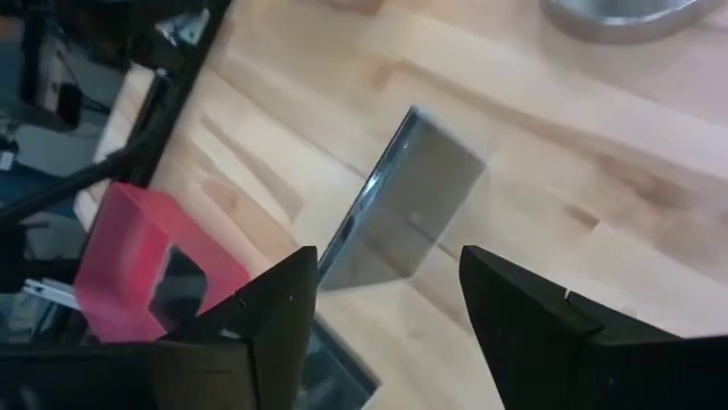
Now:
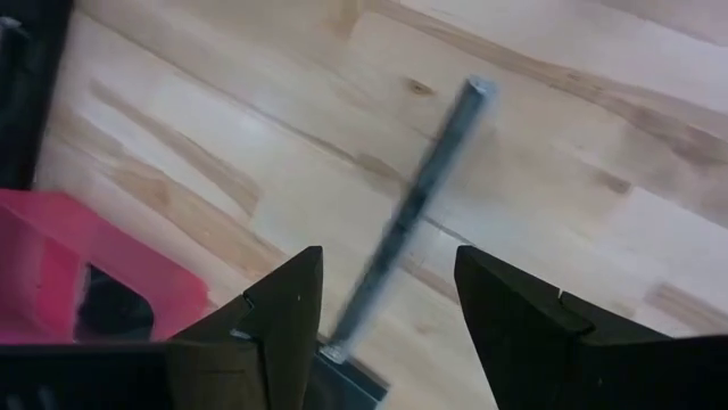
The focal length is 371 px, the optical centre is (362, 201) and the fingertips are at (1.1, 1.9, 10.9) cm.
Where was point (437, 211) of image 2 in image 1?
[433, 229]
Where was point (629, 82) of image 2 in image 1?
[598, 133]
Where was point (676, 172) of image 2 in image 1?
[638, 212]
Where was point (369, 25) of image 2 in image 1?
[396, 83]
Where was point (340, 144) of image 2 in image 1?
[364, 169]
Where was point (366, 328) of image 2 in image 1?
[367, 328]
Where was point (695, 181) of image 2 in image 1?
[653, 220]
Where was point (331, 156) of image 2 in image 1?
[357, 178]
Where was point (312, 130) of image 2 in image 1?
[345, 157]
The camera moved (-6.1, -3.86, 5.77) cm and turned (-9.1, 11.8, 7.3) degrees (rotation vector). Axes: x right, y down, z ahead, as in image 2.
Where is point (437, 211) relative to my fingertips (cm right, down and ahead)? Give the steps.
Same point in image 1: (433, 229)
Lens distortion: small
Corrected for the turn = (433, 229) rotated by (9.1, -11.8, -7.3) degrees = (355, 166)
Parallax in x = 355 - 437 = -82 px
Pixels from centre = 355 - 362 = -7 px
Depth = (focal length × move right - pixels from centre × move ahead) / parallax = (371 × (-6.1) - (-7) × 5.77) / (-82) = (-2263.1 - (-40.39)) / (-82) = -2222.71 / (-82) = 27.1 cm
Right of the camera = (x - centre x) × depth / focal length = (437 - 362) × 27.1 / 371 = 5.5 cm
Down from the camera = (y - centre y) × depth / focal length = (211 - 201) × 27.1 / 371 = 0.7 cm
Offset = (right, down, depth) - fingertips = (5.5, 0.7, 27.1) - (1.1, 1.9, 10.9) = (4.4, -1.2, 16.2) cm
Between the fingers? no
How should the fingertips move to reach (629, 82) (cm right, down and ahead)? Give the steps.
Same point in image 1: (598, 133)
Lens distortion: small
Corrected for the turn = (598, 133) rotated by (9.1, -11.8, -7.3) degrees = (497, 56)
Parallax in x = 497 - 629 = -132 px
Pixels from centre = 497 - 362 = 135 px
Depth = (focal length × move right - pixels from centre × move ahead) / parallax = (371 × (-6.1) - 135 × 5.77) / (-132) = (-2263.1 - 778.95) / (-132) = -3042.05 / (-132) = 23.0 cm
Right of the camera ≈ 16.8 cm
Down from the camera ≈ -7.5 cm
Offset = (right, down, depth) - fingertips = (16.8, -7.5, 23.0) - (1.1, 1.9, 10.9) = (15.7, -9.4, 12.1) cm
Between the fingers? no
